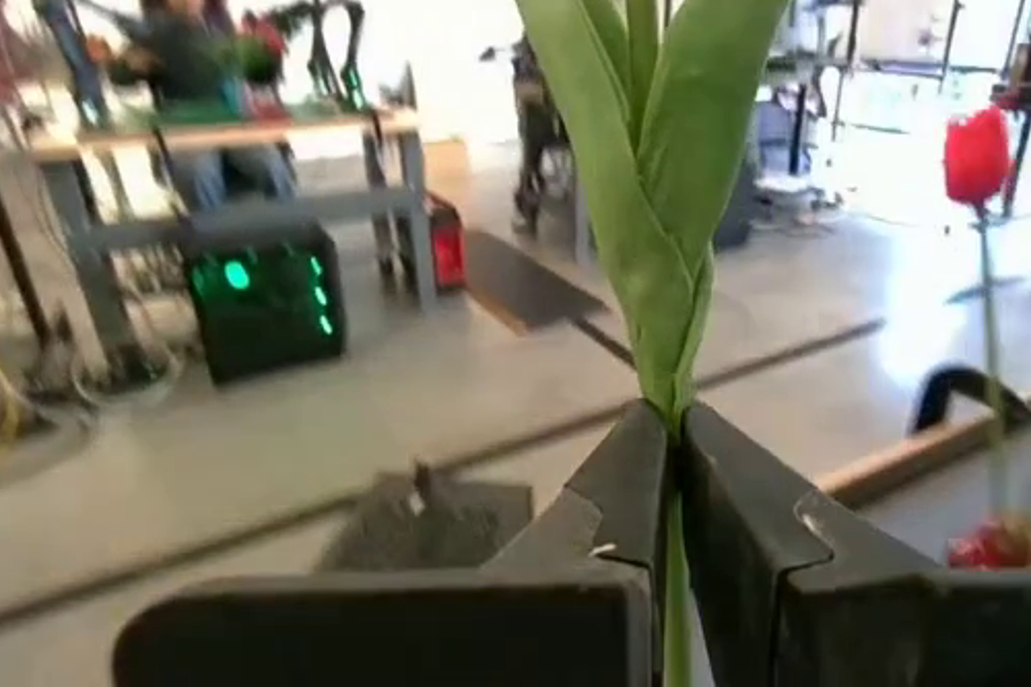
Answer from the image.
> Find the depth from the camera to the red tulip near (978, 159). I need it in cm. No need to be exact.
31cm.
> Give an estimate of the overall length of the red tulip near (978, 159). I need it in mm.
My estimate is 42mm.
